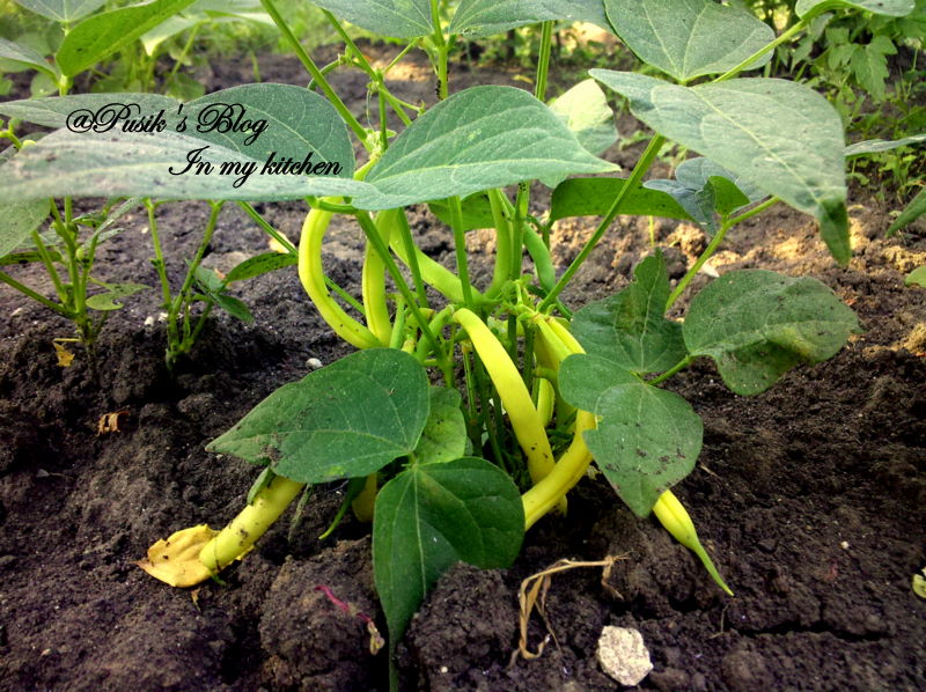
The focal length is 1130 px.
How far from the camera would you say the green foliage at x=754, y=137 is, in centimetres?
44.7 centimetres

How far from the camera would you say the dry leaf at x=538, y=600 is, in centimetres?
54.5 centimetres

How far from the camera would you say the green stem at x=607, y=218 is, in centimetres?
53.3 centimetres

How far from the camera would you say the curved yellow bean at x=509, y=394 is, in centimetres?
55.1 centimetres

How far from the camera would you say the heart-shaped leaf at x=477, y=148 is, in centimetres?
46.6 centimetres

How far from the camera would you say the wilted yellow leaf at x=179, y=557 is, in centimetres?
60.0 centimetres

